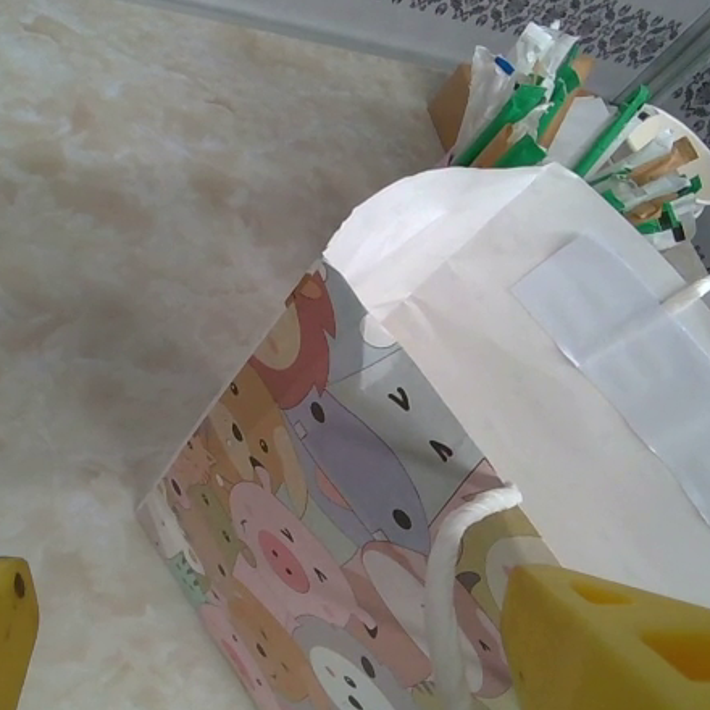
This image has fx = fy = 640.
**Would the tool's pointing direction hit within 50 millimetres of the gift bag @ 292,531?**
no

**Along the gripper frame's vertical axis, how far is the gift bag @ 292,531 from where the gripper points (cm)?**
down: 7.6

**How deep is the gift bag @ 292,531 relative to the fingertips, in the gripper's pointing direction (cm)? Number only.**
10.0

